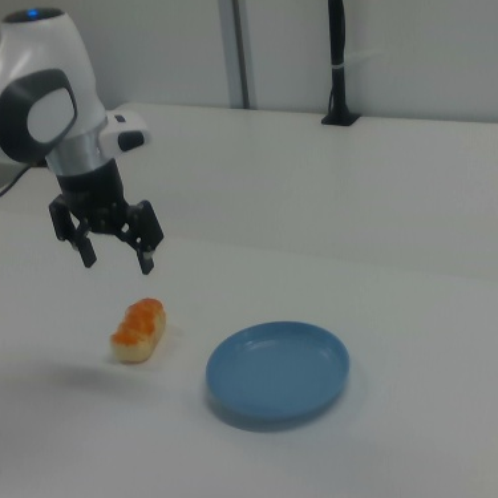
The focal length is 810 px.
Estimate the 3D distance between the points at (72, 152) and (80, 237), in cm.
15.3
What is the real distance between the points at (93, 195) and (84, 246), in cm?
12.4
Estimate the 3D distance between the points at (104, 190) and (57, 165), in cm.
6.5
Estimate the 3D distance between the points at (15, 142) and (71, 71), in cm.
11.4
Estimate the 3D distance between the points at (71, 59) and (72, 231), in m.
0.268
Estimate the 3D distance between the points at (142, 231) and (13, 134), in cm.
23.2
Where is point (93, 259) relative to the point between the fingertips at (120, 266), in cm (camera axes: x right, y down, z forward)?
-3.9, -1.0, 1.9
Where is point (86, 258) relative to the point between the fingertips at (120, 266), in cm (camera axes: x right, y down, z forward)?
-4.6, -1.1, 0.5
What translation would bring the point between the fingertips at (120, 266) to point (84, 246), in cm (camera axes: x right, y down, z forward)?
-4.8, -2.7, -0.3
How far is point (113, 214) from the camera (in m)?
1.014
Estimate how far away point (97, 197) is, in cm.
98.2
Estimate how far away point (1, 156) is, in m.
0.846
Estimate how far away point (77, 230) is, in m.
1.051
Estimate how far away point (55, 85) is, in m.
0.854
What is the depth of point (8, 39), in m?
0.856
